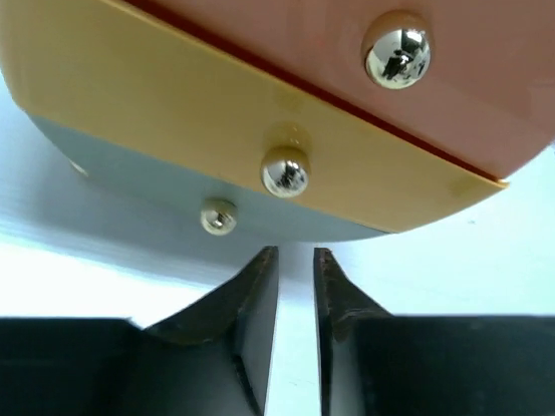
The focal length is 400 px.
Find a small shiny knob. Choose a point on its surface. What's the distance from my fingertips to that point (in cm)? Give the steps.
Where the fingertips would meet: pixel (295, 255), depth ≈ 14.9 cm
Small shiny knob: pixel (398, 59), depth ≈ 11.7 cm
Ahead = object depth - fingertip depth = 11.7 - 14.9 = -3.2 cm
Right of the fingertips ≈ 3.2 cm
Down from the fingertips ≈ -6.2 cm
Total distance = √(ahead² + right² + down²) = √((-3.2)² + 3.2² + (-6.2)²) = 7.7 cm
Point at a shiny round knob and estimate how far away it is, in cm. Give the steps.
Position in the image: (284, 166)
Opposite edges: (285, 148), (285, 197)
Size in the image = 197 - 148 = 49 px
True size ≈ 2.2 cm
Distance = focal length × true size / size in the image = 400 × 2.2 / 49 = 18.0 cm
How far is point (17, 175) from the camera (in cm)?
23.9
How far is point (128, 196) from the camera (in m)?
0.272
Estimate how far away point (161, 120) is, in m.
0.165
